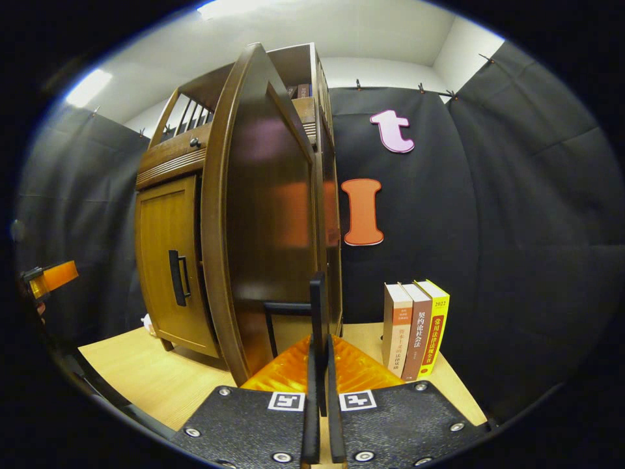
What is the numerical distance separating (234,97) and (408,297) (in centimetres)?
46.7

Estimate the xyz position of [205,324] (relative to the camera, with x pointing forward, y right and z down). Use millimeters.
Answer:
(411, -260, 241)

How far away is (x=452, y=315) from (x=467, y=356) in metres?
0.30

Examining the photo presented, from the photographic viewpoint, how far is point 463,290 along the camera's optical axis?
72.2 cm

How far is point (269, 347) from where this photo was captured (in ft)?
0.49

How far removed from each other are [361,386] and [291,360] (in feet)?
0.15

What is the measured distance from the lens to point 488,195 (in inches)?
25.65

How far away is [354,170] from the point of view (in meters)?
0.85

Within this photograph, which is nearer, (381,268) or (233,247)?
(233,247)

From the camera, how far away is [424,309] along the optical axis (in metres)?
0.36

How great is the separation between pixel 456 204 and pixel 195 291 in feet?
3.32

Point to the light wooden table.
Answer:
[154,374]

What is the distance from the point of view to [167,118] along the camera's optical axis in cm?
54.5

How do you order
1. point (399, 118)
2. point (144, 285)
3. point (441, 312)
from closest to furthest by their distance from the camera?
point (441, 312) < point (144, 285) < point (399, 118)

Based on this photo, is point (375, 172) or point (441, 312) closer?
point (441, 312)

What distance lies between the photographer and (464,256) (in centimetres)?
73.3

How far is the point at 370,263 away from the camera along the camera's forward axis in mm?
835

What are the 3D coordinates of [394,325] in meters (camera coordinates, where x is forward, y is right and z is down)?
(0.383, 0.175, 0.220)
